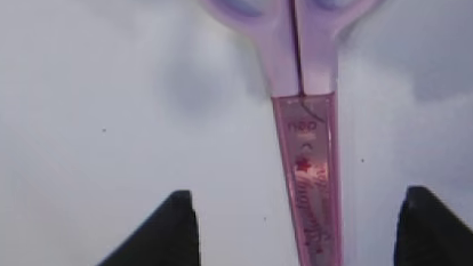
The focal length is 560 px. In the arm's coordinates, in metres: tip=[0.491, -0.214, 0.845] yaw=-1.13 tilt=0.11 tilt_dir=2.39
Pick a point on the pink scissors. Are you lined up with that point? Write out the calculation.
Pink scissors: at (295, 74)
Spot straight below the gripper: (307, 105)
Gap right in the picture ≈ -0.003 m
Gap up in the picture ≈ 0.009 m
Picture right, in the arm's axes = (cos(yaw), sin(yaw)) = (cos(-1.13), sin(-1.13)) = (0.427, -0.904)
Picture up, in the arm's axes = (-sin(yaw), cos(yaw)) = (0.904, 0.427)
Move = gap right × picture right + gap up × picture up = -0.003 × (0.427, -0.904) + 0.009 × (0.904, 0.427) = (0.007, 0.007) m
Goal = tip + move = (0.491, -0.214) + (0.007, 0.007) = (0.498, -0.207) m
Distance to move = √(0.007² + 0.007²) = 0.010 m
Lined up (within 0.02 m)? 0.010 < 0.02, so yes
